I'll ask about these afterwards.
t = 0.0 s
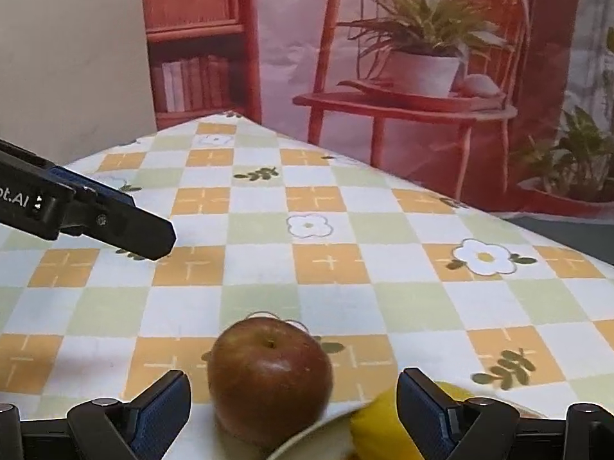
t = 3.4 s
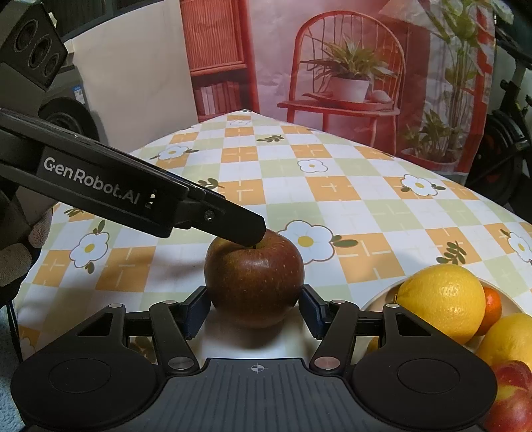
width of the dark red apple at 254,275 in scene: 5.2cm
